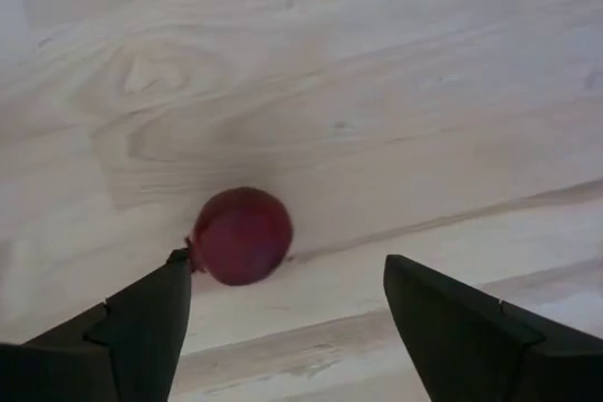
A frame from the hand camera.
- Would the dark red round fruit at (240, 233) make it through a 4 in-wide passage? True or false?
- true
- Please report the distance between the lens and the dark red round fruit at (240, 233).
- 6.1 in
